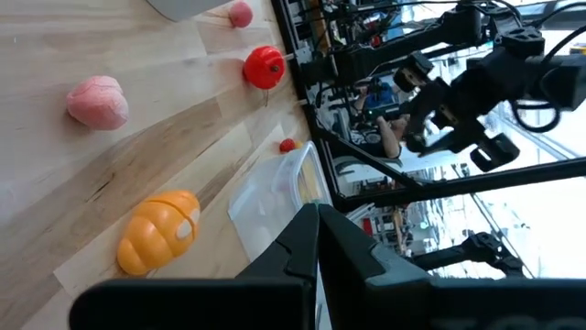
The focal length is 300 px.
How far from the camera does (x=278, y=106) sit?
54.4 cm

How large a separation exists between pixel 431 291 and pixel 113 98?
0.190 m

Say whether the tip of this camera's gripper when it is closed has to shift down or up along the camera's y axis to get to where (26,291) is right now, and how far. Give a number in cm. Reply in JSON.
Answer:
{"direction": "down", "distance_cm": 3.9}

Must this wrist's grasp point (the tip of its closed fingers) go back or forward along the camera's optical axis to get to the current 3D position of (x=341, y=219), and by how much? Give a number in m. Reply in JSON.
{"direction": "back", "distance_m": 0.019}

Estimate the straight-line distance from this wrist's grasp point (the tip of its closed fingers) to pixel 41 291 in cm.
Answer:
14.3

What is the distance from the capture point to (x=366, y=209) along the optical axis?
0.776 metres

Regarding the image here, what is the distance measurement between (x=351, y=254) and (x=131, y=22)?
0.257m

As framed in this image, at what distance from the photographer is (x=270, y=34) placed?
1.934 ft

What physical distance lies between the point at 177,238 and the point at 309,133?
577mm

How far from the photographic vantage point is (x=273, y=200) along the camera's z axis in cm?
28.7

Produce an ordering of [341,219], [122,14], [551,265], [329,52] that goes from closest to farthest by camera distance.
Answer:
[341,219] → [122,14] → [329,52] → [551,265]

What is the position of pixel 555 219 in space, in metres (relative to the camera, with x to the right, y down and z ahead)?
(2.748, 0.547, 3.095)

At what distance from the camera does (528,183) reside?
663 mm

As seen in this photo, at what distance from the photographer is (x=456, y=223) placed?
4.199 metres

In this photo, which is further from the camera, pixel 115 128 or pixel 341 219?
pixel 115 128

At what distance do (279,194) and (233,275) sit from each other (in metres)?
0.098

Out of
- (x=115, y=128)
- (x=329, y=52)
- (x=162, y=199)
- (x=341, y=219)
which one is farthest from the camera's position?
(x=329, y=52)

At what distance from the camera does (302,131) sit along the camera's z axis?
2.223 feet

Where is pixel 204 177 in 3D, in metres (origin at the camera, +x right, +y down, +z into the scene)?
(-0.088, 0.009, 0.288)

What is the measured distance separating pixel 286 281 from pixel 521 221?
4.388 metres

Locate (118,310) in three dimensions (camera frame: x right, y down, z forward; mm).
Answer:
(-20, 17, 34)

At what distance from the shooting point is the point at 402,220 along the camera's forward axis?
489.8 cm

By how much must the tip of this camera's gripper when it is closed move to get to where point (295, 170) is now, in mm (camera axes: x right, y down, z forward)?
(-10, -16, 172)

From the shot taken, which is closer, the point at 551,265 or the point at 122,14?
the point at 122,14

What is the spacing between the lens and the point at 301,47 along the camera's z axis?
0.738 m

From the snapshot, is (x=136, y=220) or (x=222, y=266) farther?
(x=222, y=266)

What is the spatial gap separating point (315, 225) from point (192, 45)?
11.57 inches
